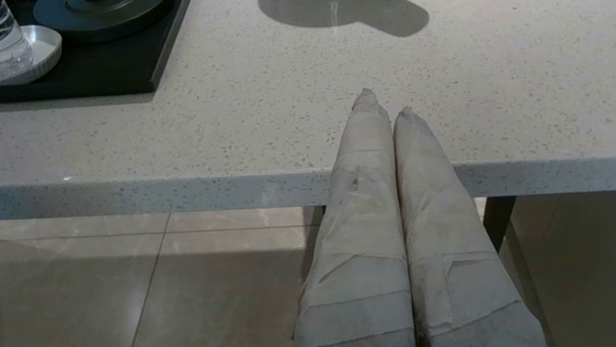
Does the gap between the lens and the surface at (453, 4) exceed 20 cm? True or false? true
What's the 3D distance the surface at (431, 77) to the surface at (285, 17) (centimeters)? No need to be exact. about 18 cm
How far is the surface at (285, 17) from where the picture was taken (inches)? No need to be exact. about 19 in
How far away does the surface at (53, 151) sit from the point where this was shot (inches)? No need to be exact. about 14 in
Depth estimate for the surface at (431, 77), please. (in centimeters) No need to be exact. about 39 cm
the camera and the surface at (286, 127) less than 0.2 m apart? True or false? false
